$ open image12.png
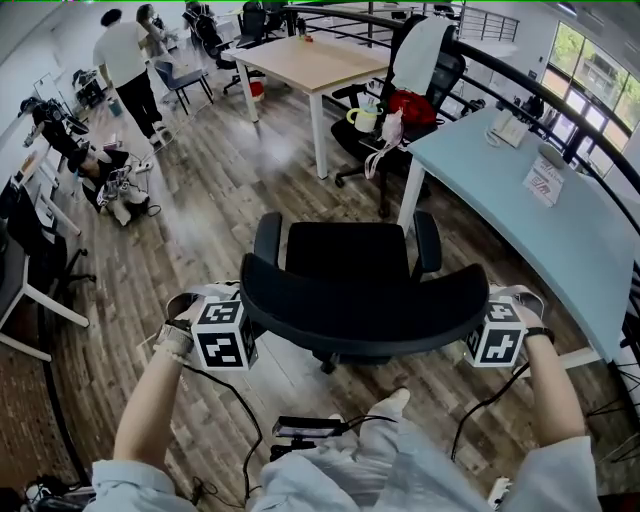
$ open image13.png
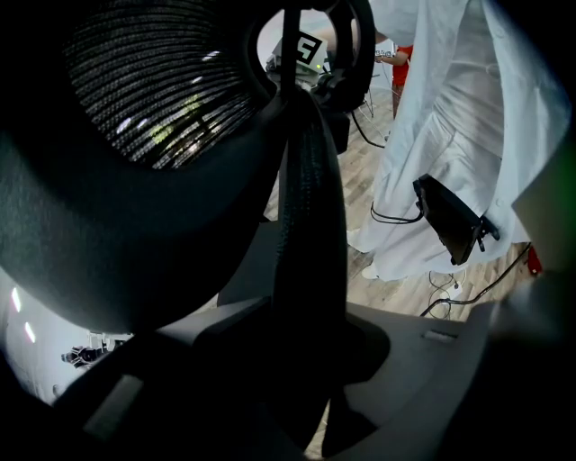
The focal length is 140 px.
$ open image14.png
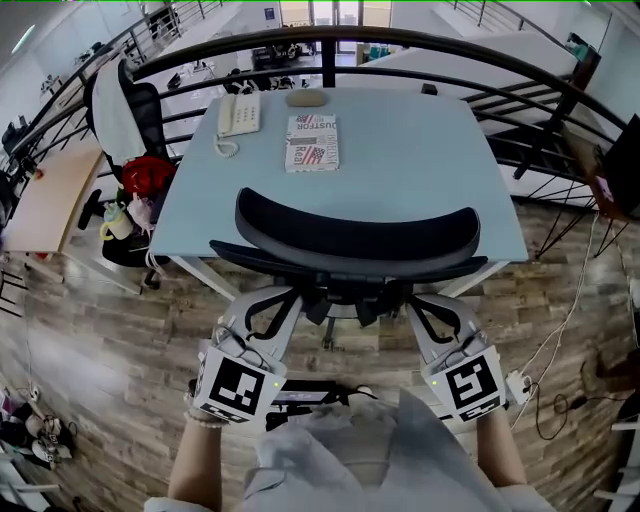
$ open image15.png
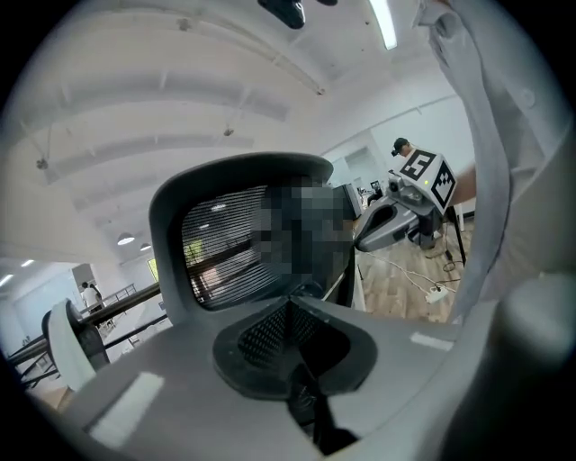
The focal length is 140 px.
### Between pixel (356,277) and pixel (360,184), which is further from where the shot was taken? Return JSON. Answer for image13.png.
{"result": "pixel (360,184)"}

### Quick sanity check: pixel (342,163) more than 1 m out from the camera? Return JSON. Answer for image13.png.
{"result": true}

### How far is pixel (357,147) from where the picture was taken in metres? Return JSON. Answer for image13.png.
{"result_m": 1.49}

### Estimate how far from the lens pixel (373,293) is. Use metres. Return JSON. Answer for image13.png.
{"result_m": 0.84}

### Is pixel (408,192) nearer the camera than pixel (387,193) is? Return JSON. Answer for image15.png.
{"result": true}

